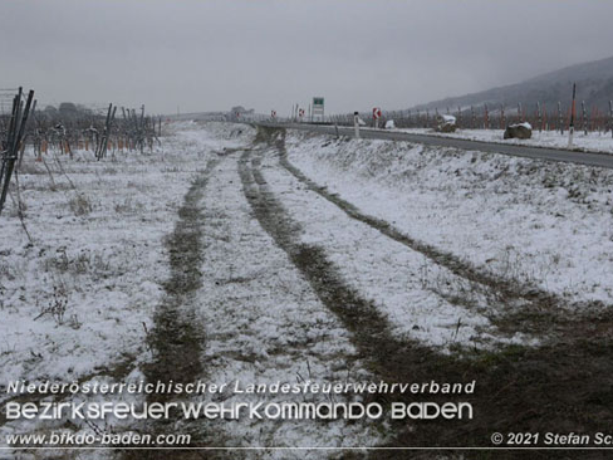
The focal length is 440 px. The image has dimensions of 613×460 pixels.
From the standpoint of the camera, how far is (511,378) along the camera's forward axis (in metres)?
4.40

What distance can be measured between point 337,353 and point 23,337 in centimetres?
381

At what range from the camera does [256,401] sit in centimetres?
416

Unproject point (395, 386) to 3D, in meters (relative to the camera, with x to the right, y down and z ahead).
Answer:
(0.85, 1.52, 4.34)

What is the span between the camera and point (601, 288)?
22.0 ft

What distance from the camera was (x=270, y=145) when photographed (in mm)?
38227

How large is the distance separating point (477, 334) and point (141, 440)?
3924mm

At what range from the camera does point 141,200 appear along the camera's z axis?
14162 millimetres

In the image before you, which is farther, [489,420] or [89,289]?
[89,289]

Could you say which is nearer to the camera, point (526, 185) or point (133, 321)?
point (133, 321)

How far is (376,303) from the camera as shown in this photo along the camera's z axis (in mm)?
6491

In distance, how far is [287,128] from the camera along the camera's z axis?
43799 millimetres

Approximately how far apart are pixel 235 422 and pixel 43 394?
2.03 m

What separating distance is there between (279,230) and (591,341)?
6.84 meters

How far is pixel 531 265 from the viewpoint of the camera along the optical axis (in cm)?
796

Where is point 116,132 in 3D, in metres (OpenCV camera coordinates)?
(-17.18, -8.79, 38.99)

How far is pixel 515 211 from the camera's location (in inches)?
435

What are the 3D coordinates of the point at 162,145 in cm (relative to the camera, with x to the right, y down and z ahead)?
(-1572, -926, 4743)

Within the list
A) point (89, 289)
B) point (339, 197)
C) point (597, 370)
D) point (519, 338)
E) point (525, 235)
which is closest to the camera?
point (597, 370)

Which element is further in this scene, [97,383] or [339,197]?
[339,197]

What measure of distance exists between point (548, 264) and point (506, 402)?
461 cm

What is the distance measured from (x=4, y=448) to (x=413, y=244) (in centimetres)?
784

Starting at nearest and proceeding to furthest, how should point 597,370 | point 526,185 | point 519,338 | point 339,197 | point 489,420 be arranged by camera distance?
point 489,420
point 597,370
point 519,338
point 526,185
point 339,197
